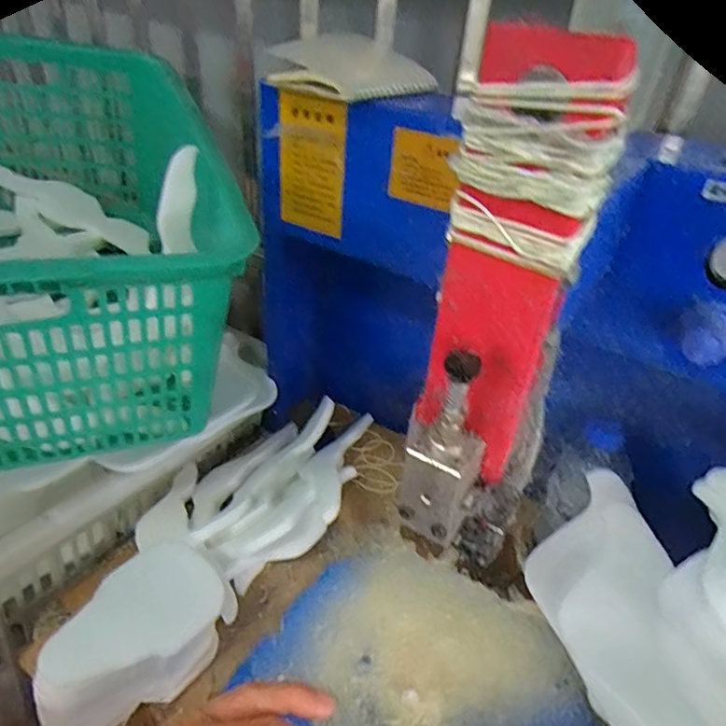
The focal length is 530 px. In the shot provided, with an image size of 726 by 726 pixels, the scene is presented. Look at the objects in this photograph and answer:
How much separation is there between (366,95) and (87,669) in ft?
1.680

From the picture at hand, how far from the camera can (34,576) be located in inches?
22.40

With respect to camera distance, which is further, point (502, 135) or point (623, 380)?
point (623, 380)

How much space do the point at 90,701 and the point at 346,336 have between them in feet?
1.556

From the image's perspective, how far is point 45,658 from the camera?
411mm

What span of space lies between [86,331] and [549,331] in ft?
1.092

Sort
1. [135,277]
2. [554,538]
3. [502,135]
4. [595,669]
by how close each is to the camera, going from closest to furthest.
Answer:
[502,135] < [135,277] < [595,669] < [554,538]

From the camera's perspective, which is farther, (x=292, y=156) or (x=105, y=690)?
(x=292, y=156)

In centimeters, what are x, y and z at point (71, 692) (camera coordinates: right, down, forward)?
(-22.4, 25.4, 40.8)

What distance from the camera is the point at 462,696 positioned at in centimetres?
48.4

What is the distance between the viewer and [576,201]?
8.97 inches

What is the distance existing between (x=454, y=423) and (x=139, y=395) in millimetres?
316

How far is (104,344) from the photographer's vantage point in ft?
1.383

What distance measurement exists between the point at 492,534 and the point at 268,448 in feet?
1.390

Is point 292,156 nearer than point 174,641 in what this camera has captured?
No

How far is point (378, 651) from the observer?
510mm

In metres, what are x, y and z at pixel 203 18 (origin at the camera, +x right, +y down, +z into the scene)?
(-0.217, -0.470, 0.725)

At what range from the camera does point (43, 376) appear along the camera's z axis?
1.386 feet

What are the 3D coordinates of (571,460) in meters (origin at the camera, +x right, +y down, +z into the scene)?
(0.226, 0.106, 0.576)

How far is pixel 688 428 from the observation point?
0.550 m

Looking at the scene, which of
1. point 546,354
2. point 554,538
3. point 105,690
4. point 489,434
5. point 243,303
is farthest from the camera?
point 243,303

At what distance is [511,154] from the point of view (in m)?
0.232

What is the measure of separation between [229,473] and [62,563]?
0.202 metres
